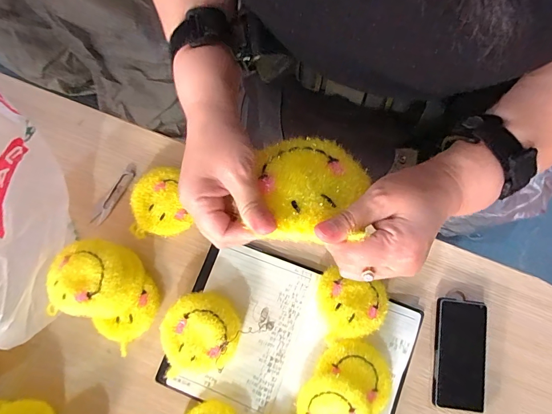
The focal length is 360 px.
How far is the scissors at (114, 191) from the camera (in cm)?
65.0
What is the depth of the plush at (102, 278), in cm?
55.3
